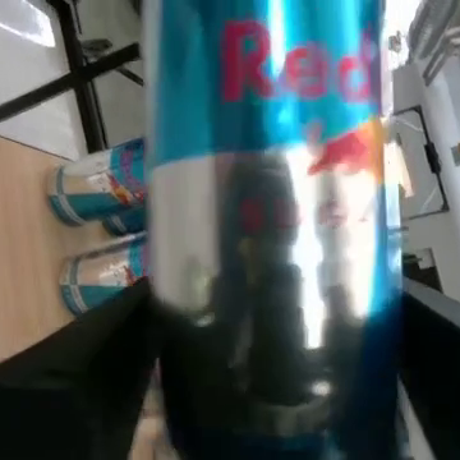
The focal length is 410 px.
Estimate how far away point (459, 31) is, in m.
2.00
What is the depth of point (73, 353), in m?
0.07
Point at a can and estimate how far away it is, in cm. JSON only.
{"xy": [274, 198], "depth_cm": 7.5}
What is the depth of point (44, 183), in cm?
34.3
